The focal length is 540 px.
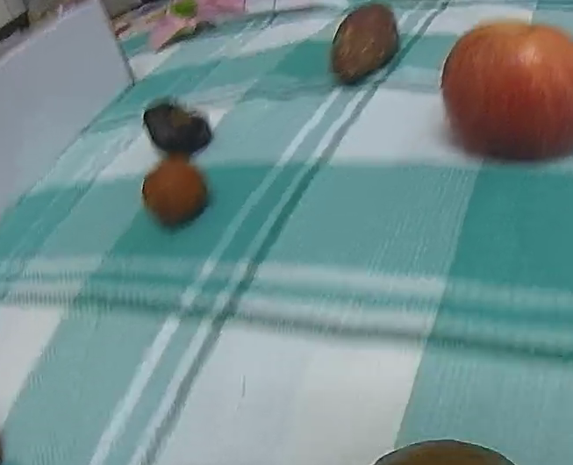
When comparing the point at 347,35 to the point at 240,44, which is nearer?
the point at 347,35

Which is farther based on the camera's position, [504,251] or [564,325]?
[504,251]

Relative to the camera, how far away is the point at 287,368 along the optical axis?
169mm

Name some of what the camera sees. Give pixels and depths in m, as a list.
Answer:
- apple (519, 91): 0.194 m

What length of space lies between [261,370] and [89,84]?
37.9 cm

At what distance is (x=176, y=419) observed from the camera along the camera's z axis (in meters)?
0.169

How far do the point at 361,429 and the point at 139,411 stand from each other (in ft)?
0.267

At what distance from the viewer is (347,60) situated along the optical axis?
0.315m

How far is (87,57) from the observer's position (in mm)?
448

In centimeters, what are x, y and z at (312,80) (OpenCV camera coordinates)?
(1.2, -10.1, 35.0)

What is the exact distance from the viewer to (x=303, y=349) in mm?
173

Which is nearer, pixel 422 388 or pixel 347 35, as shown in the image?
pixel 422 388

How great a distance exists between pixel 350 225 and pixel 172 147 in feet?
0.453

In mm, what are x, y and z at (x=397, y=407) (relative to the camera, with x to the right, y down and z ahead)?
(31, 49, 144)

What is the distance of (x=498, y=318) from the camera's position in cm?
15.7

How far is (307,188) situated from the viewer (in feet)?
0.808

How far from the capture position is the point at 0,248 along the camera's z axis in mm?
339

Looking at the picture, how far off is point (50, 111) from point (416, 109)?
30.1 cm
